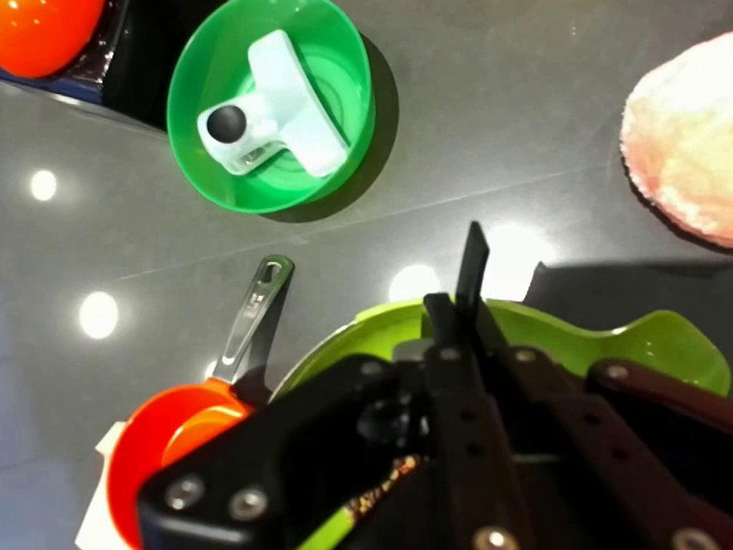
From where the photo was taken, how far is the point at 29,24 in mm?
274

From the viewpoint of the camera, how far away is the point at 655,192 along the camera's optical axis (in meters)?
0.233

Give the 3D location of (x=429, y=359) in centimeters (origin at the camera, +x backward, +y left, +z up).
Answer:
(-12.6, -1.4, -1.9)

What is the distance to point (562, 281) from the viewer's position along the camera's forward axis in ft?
0.949

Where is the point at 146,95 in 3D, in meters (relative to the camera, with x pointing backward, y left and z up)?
(-0.323, 0.128, 0.104)

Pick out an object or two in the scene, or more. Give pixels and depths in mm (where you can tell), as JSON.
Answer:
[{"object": "white clip", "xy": [295, 114], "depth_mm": 311}, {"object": "green bowl", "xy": [194, 145], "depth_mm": 326}, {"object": "lime bowl", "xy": [681, 350]}, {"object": "red measuring cup", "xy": [146, 438], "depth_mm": 328}, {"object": "black utensil", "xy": [473, 263]}, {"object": "pink plush toy", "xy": [715, 130], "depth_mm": 205}]

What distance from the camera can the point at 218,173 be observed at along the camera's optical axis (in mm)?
329

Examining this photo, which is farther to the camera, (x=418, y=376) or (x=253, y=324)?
(x=253, y=324)

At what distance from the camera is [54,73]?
0.295 meters

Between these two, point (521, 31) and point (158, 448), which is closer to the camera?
point (521, 31)

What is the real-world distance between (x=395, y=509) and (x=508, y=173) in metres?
0.243

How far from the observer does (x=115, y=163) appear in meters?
0.391

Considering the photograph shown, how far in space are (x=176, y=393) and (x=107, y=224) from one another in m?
0.154

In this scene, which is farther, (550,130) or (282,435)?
(550,130)

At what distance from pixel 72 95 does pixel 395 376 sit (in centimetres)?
27.6

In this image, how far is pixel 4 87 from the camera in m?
0.433

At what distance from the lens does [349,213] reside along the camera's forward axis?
0.330 meters

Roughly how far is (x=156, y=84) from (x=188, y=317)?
0.146 meters
